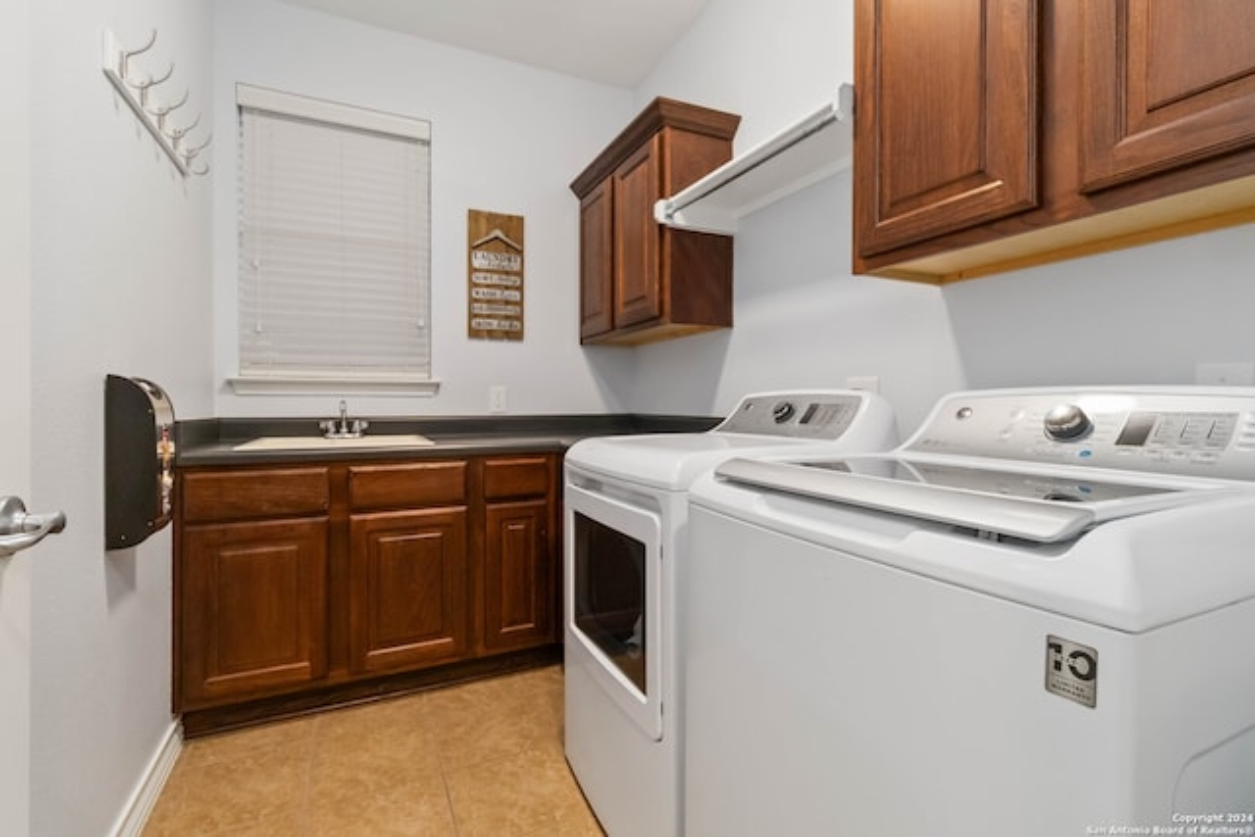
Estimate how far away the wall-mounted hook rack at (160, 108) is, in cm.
159.7
